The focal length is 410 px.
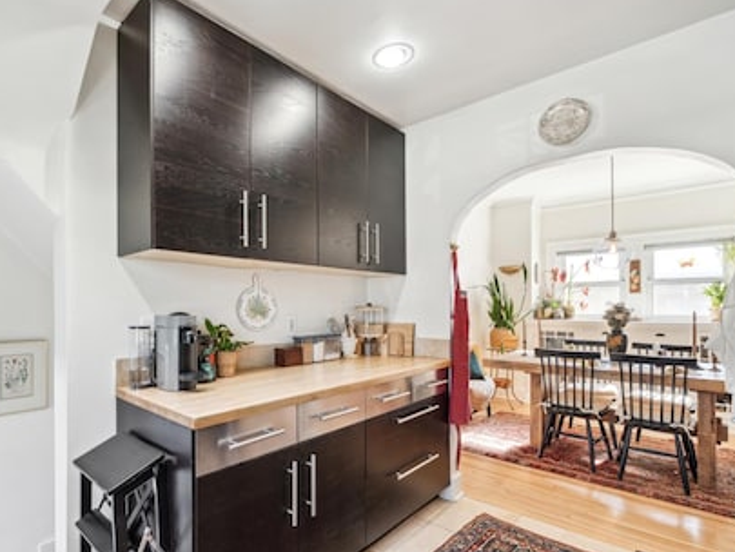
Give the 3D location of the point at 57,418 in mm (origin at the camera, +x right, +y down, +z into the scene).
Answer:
(-1328, 609, 1477)

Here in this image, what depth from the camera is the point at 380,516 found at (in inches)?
80.2

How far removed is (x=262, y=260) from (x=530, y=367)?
2.82 meters

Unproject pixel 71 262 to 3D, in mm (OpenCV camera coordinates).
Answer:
(-1222, -54, 1479)

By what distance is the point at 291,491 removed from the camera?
1.52m

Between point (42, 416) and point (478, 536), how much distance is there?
258 cm

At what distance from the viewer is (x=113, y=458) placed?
126 cm

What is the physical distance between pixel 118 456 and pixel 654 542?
2.77 meters

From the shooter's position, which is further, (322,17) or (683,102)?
(683,102)

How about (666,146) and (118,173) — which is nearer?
(118,173)

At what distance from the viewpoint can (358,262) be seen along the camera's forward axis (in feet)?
8.35

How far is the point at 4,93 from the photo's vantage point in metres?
1.27

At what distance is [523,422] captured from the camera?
4.73m

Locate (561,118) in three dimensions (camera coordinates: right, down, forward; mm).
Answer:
(1008, -838, 2526)

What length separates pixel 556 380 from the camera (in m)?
3.71

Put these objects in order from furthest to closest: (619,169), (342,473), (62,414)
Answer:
(619,169), (342,473), (62,414)

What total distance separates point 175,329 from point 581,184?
509 centimetres

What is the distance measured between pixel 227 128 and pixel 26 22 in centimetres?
75

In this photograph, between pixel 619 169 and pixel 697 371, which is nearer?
pixel 697 371

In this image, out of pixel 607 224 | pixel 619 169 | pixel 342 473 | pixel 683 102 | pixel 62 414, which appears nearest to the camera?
pixel 62 414

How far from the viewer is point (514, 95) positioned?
2.69 m

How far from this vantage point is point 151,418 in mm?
1386

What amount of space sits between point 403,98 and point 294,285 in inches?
52.4
